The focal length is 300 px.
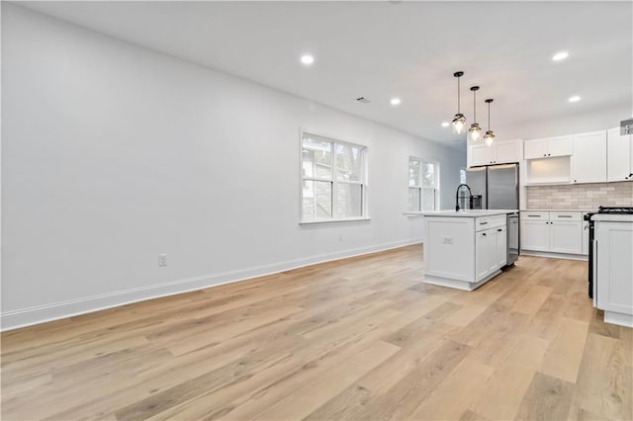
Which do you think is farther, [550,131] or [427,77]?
[550,131]

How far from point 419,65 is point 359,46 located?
3.04 ft

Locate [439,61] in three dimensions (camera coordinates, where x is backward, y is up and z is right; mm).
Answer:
(-3633, 1798, 1487)

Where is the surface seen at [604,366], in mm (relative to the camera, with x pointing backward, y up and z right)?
(-1905, -987, 1827)

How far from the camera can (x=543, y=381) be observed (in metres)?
1.74

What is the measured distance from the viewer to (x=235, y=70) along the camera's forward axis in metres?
3.88

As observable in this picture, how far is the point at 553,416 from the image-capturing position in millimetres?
1456

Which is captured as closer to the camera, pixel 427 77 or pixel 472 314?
pixel 472 314

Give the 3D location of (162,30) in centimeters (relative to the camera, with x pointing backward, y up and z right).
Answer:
(-298, 179, -152)

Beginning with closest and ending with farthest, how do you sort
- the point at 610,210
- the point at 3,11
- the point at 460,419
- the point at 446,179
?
the point at 460,419 < the point at 3,11 < the point at 610,210 < the point at 446,179

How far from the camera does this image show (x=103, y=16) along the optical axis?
9.03ft

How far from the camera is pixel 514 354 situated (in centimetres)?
206

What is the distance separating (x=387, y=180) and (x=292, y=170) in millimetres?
2745

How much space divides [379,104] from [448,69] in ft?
5.00

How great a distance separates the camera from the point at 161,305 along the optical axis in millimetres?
3084

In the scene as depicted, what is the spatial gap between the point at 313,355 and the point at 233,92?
3.43m

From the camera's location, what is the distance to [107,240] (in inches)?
119

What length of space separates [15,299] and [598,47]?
20.5 feet

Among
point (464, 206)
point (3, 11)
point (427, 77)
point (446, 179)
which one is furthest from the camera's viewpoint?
point (446, 179)

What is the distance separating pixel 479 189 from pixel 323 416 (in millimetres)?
6123

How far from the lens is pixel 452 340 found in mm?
2273

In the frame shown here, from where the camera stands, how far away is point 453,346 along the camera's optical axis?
2.18 m

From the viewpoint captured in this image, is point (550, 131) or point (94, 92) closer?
point (94, 92)
